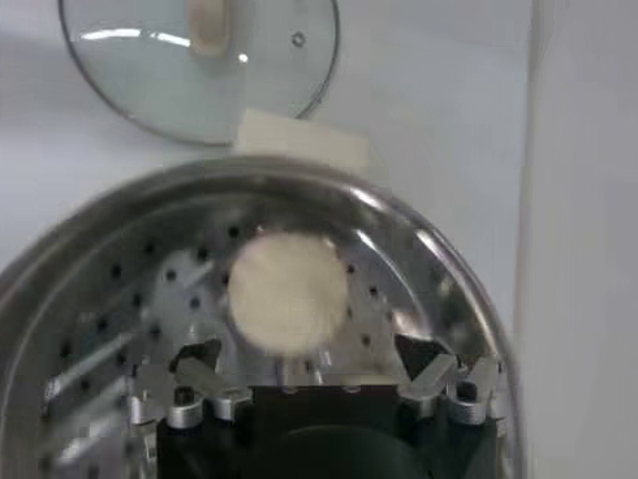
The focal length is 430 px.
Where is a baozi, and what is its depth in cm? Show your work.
Location: (285, 293)
Edges: (228, 294), (348, 294)
Span in pixels = 348 − 228 = 120 px
Real span ≈ 7.5 cm
Depth = focal length × real span ÷ span in pixels = 430 × 7.5 ÷ 120 = 26.9 cm
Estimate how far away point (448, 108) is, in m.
0.501
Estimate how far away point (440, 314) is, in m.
0.279
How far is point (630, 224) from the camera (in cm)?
53.1
